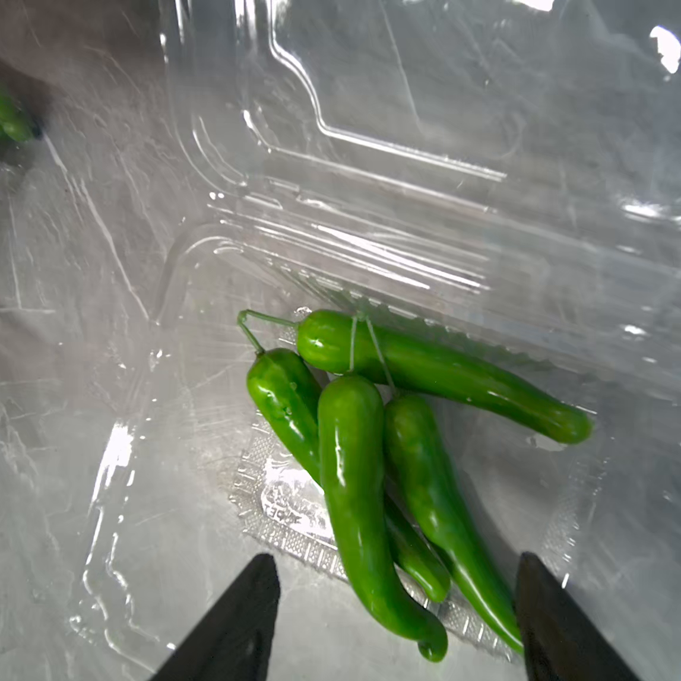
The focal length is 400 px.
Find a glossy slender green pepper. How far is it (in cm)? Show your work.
Location: (348, 402)
Edges: (333, 380), (404, 637)
Size in pixels = √((404 - 333)² + (637 - 380)²) = 267 px
True size ≈ 9.0 cm
Depth = focal length · true size / size in pixels = 400 · 9.0 / 267 = 13.5 cm
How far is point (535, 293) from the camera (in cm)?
15.8
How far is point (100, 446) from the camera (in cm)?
18.9
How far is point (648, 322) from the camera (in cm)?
15.1
